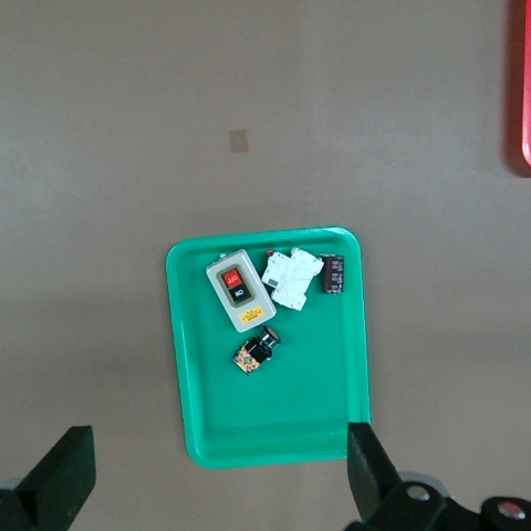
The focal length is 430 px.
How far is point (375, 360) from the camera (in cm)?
62.6
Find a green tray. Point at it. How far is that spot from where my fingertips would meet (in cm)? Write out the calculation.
Where the fingertips would meet: at (223, 432), depth: about 16.4 cm
Green tray: at (282, 414), depth: about 63.3 cm
Forward = object depth - fingertip depth = 63.3 - 16.4 = 46.9 cm
Right of the fingertips: about 5.8 cm
Down from the fingertips: about 15.1 cm
Straight-line distance = sqrt(forward^2 + right^2 + down^2) = sqrt(46.9^2 + 5.8^2 + 15.1^2) = 49.6 cm
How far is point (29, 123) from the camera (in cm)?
58.9
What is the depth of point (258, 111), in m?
0.585
